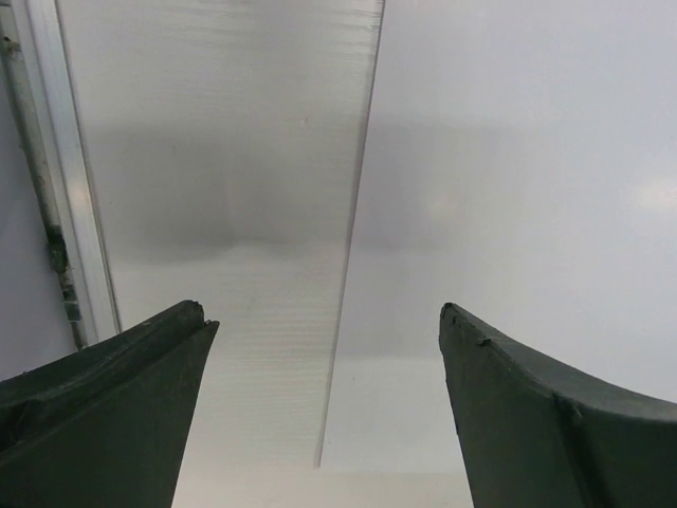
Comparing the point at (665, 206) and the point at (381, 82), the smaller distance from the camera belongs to the point at (381, 82).
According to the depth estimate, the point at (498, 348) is 4in from the camera.
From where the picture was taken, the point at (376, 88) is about 6in away.
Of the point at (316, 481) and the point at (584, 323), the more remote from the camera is the point at (316, 481).
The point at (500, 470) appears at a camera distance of 4in.
